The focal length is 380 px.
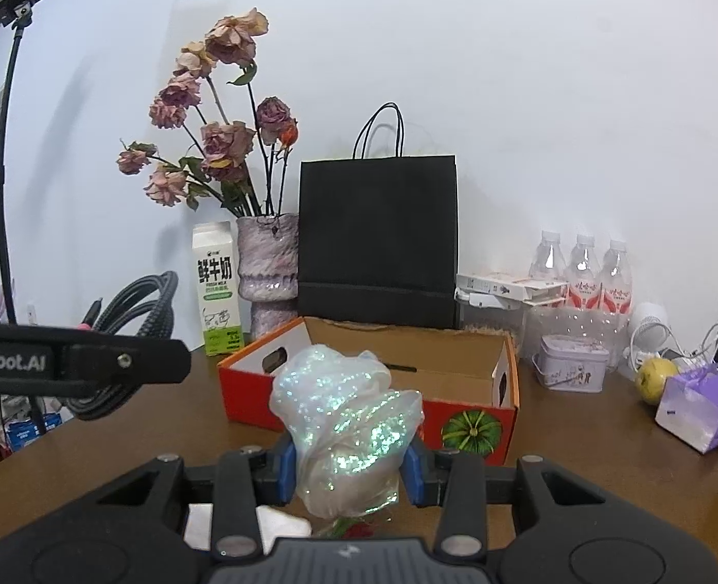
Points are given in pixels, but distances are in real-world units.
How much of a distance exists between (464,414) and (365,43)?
665 millimetres

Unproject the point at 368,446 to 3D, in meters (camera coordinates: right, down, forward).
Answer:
(0.003, 0.047, 0.111)

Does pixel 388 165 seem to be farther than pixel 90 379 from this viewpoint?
Yes

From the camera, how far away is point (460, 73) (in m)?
0.584

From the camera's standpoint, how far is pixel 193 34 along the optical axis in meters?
0.722

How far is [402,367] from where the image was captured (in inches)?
22.95

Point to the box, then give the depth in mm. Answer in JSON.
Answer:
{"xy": [453, 368], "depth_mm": 558}

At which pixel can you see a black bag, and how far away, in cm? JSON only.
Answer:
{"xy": [378, 240], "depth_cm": 57.7}

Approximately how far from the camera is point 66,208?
3.190ft

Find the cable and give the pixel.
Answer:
(144,302)

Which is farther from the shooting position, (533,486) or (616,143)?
(616,143)

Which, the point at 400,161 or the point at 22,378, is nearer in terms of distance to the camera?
the point at 22,378

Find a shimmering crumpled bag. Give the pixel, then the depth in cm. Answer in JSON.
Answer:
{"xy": [350, 415], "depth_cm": 11.6}

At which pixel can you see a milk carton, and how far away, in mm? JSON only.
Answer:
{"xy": [216, 296], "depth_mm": 636}

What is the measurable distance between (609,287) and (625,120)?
0.304 m

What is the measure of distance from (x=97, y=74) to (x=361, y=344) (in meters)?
1.151

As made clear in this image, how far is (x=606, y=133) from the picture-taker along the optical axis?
0.521 m

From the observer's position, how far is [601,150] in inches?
20.92

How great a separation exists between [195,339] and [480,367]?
0.672 m

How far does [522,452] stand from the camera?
0.355 m

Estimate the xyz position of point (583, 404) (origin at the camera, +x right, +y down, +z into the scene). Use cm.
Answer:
(31.4, 14.6, 44.9)

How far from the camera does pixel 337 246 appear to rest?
1.971 ft
